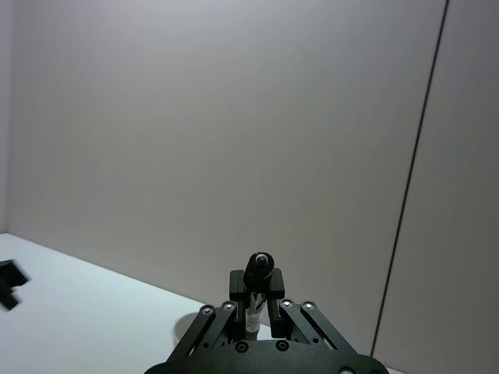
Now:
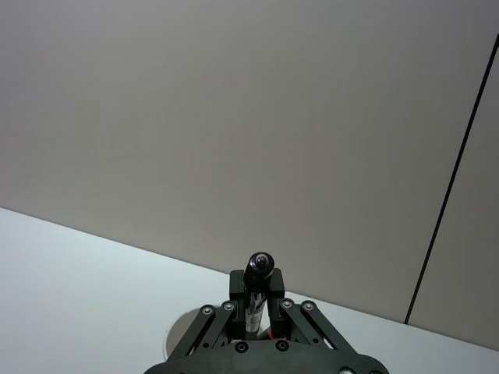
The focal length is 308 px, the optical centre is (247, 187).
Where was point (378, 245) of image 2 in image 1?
[347, 288]
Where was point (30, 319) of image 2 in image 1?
[65, 325]
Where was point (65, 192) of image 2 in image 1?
[98, 233]
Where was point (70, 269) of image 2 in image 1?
[96, 294]
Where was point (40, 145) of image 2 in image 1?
[86, 193]
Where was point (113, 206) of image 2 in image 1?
[136, 246]
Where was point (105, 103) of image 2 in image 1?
[144, 165]
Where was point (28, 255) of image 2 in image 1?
[63, 281]
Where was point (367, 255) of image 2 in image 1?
[339, 296]
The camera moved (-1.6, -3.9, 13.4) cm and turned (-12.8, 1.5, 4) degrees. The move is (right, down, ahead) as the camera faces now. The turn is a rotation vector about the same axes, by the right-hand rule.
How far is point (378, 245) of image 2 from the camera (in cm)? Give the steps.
In image 1: (347, 288)
Lens distortion: small
Without the rotation = (347, 288) rotated by (12.8, -1.5, -4) degrees = (338, 209)
Disparity in x = 338 − 378 = -40 px
Pixels from centre = 338 − 247 = 91 px
Depth = (focal length × move right − pixels from centre × move ahead) ÷ disparity = (308 × (-1.6) − 91 × 13.4) ÷ (-40) = (-492.8 − 1219.4) ÷ (-40) = -1712.2 ÷ (-40) = 42.8 cm
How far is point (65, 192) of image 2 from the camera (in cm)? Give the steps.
In image 1: (98, 233)
Lens distortion: small
Without the rotation = (98, 233) rotated by (12.8, -1.5, -4) degrees = (91, 175)
Disparity in x = 91 − 65 = 26 px
Pixels from centre = 91 − 247 = -156 px
Depth = (focal length × move right − pixels from centre × move ahead) ÷ disparity = (308 × (-1.6) − (-156) × 13.4) ÷ 26 = (-492.8 − (-2090.4)) ÷ 26 = 1597.6 ÷ 26 = 61.4 cm
